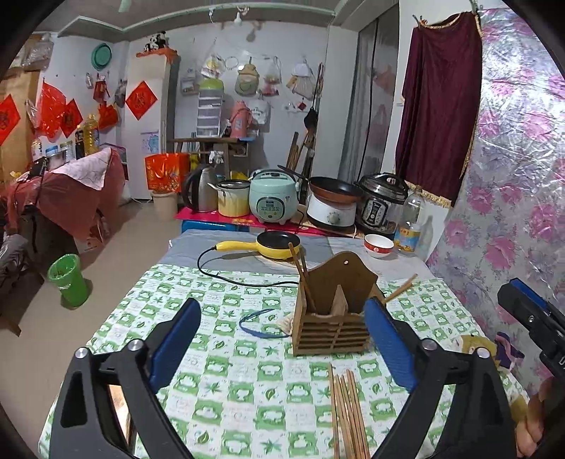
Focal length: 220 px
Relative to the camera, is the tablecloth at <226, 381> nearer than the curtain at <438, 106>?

Yes

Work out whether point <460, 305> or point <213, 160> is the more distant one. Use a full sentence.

Comparing point <460, 305> with point <213, 160>, the object at greater depth is point <213, 160>.

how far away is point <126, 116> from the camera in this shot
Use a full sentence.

Point <126, 116> appears at a camera distance of 161.9cm.

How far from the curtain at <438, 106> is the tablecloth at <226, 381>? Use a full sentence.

A straight line from the tablecloth at <226, 381> to the curtain at <438, 106> would be 121.4cm long.

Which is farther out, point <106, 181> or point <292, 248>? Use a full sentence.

Checking point <106, 181> against point <292, 248>, the farther from the camera turns out to be point <106, 181>.

